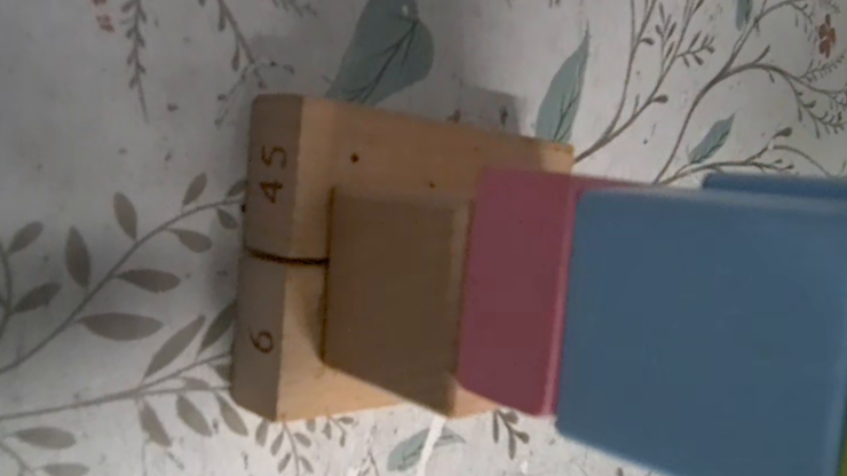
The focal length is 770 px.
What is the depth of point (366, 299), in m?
0.121
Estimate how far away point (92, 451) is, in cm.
12.3
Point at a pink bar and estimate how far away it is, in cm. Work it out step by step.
Position in the image: (522, 200)
Edges: (491, 400), (546, 173)
Apparent size = sqrt((546 - 491)**2 + (400 - 173)**2) = 234 px
Physical size ~ 2.8 cm
Distance from the camera = focal length * physical size / apparent size = 770 * 2.8 / 234 = 9.2 cm
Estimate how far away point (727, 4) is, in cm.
23.1
